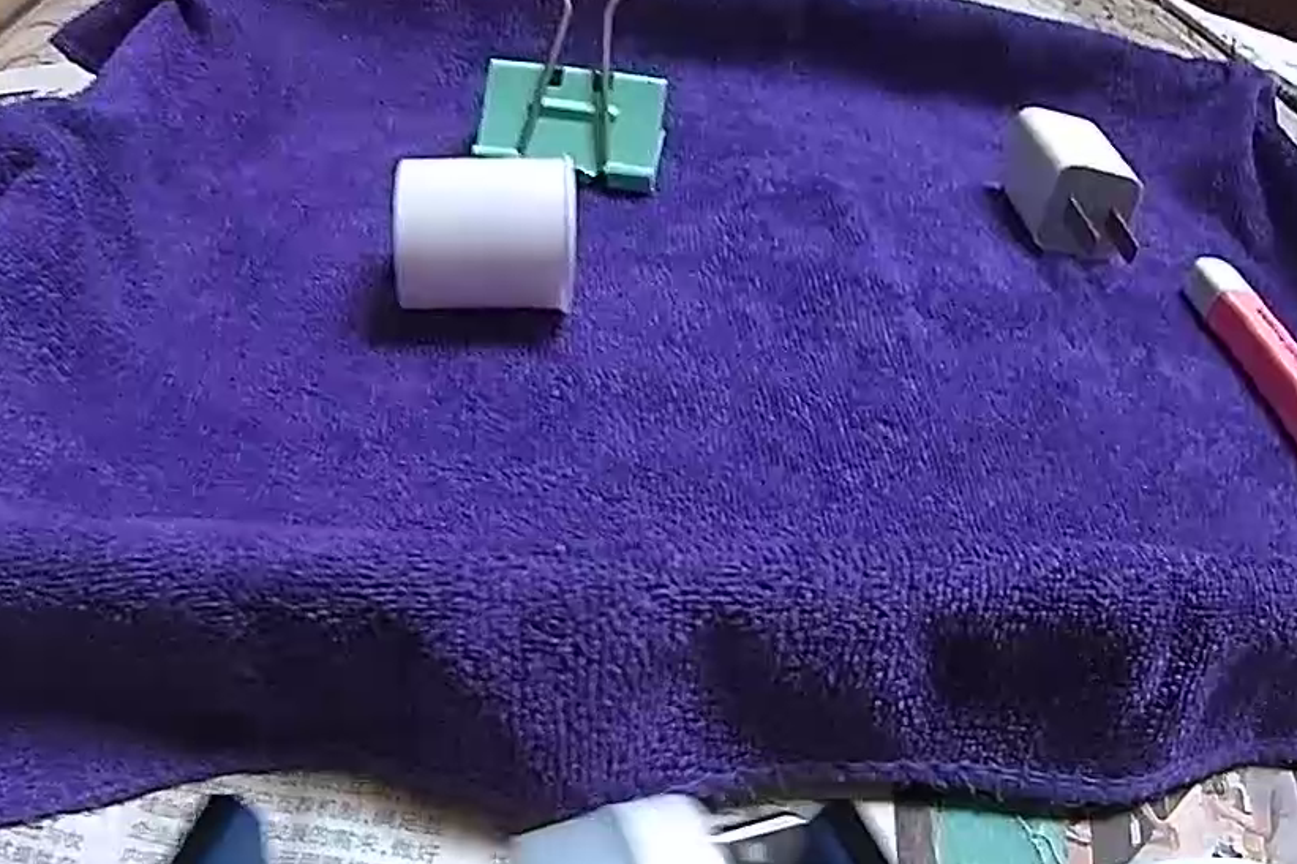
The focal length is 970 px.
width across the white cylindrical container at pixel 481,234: 31 mm
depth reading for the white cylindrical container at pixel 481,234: 157 mm
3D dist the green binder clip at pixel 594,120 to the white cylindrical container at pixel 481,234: 65 mm
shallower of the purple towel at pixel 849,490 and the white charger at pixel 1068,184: the purple towel
